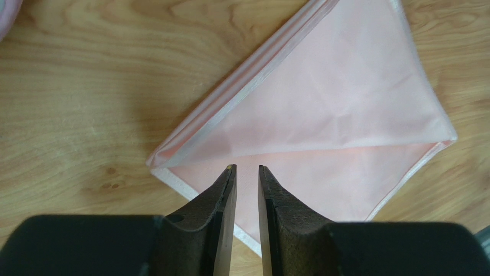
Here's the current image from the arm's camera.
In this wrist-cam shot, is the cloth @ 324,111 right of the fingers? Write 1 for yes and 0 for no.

1

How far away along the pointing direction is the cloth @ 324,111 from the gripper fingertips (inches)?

3

